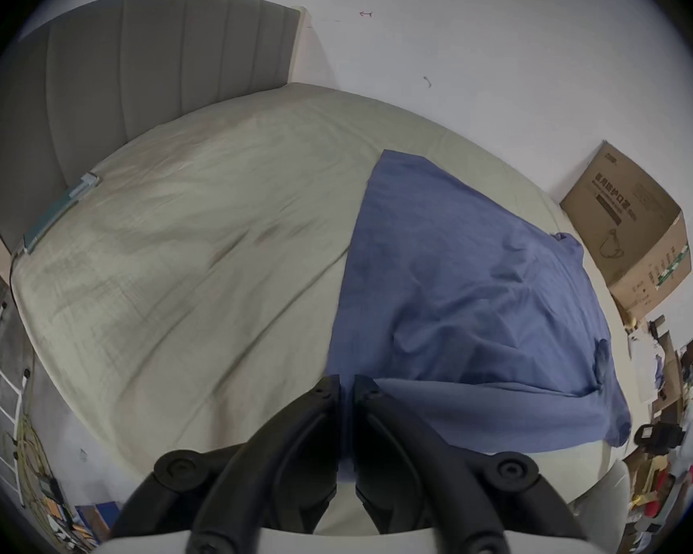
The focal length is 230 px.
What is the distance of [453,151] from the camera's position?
1.823ft

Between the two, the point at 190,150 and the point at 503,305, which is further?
the point at 190,150

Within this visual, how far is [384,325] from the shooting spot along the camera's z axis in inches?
6.69

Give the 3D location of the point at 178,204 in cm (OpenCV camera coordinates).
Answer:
(-18.1, -7.9, 19.7)

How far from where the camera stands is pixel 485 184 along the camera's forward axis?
1.509ft

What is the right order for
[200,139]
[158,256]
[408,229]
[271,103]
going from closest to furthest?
1. [158,256]
2. [408,229]
3. [200,139]
4. [271,103]

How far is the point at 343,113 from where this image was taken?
508mm

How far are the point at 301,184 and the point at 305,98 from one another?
535 mm

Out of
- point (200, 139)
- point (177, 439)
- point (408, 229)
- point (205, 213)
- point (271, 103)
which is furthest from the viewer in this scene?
point (271, 103)

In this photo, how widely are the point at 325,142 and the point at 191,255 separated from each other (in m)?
0.300

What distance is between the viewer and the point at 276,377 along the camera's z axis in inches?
5.18

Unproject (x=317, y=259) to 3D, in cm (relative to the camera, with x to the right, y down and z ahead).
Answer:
(-2.5, -1.6, 19.8)

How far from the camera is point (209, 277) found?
0.526ft

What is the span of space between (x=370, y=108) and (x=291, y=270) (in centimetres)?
73.7

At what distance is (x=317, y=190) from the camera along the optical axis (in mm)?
261

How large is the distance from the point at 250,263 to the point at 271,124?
34.8 centimetres

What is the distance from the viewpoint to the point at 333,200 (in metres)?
0.256

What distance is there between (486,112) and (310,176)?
3.178ft

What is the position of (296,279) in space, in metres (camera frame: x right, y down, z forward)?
(-0.040, 0.002, 0.180)

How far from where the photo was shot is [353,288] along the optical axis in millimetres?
189

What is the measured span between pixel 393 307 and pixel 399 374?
0.055m

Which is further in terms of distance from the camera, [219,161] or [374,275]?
[219,161]

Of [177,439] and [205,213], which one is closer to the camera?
[177,439]
